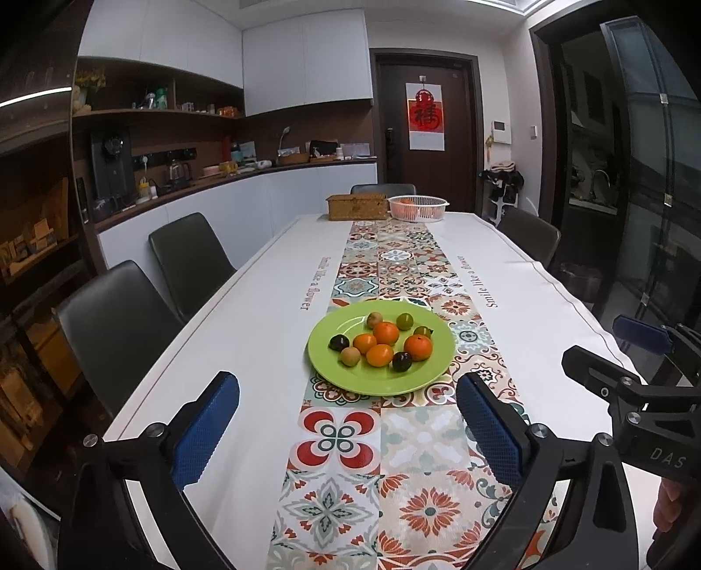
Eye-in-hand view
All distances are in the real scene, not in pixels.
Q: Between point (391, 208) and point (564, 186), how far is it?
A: 149.0 cm
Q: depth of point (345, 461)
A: 24.9 cm
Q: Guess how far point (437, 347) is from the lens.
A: 37.5 cm
